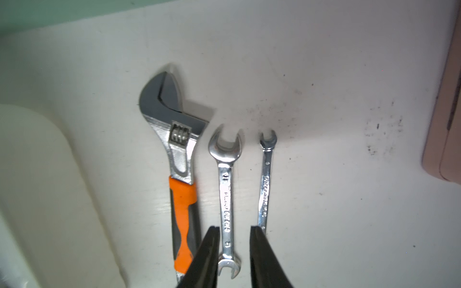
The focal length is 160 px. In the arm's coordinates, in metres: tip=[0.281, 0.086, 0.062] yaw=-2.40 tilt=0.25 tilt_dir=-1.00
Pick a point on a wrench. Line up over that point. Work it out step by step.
Wrench: at (225, 186)
Going straight down, the gripper lands at: (229, 186)
Error right in the picture: about -0.004 m
Error up in the picture: about 0.001 m
Picture right, in the arm's axes = (cos(yaw), sin(yaw)) = (cos(-2.40), sin(-2.40)) = (-0.737, -0.675)
Picture up, in the arm's axes = (-sin(yaw), cos(yaw)) = (0.675, -0.737)
Move = error right * picture right + error up * picture up = -0.004 * (-0.737, -0.675) + 0.001 * (0.675, -0.737) = (0.004, 0.002) m
New position = tip + move = (0.281, 0.086) + (0.004, 0.002) = (0.285, 0.088) m
Distance to move = sqrt(0.004^2 + 0.002^2) = 0.004 m
Lined up before moving (within 0.02 m)? 0.004 < 0.02, so yes
